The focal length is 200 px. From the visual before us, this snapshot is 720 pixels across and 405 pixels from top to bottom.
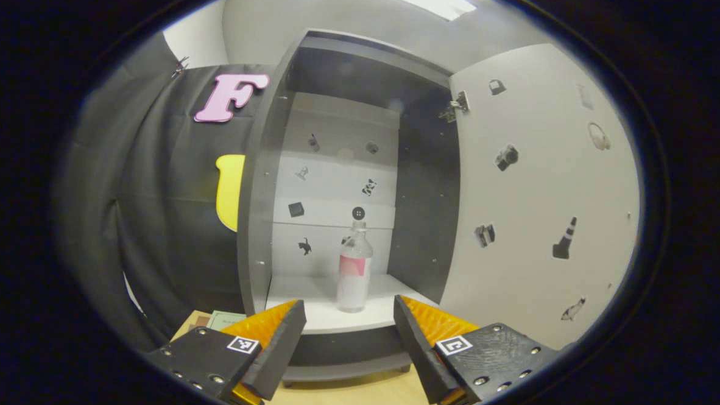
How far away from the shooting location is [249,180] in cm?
19.4

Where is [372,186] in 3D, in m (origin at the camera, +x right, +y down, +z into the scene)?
(0.039, -0.056, 0.599)

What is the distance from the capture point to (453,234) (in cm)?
37.2

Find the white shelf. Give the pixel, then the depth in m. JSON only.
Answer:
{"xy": [327, 314], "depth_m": 0.321}

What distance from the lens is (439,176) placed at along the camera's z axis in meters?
0.431

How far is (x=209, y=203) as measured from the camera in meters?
0.540

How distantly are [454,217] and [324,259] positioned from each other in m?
0.379

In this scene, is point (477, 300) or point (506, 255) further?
point (477, 300)

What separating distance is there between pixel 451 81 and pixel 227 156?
0.763 meters

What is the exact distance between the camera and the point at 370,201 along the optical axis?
59.6 centimetres

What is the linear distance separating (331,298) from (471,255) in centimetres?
32.2

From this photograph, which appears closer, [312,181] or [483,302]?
[483,302]

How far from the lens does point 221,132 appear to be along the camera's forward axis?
22.40 inches

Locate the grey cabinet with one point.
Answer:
[267, 183]

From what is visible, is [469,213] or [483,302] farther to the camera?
[469,213]

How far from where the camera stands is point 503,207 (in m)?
0.257

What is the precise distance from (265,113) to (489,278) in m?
0.445

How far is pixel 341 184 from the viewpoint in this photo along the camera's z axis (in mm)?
564

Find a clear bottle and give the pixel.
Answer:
(354, 268)

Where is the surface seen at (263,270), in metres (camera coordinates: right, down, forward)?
(-0.178, 0.142, 0.308)
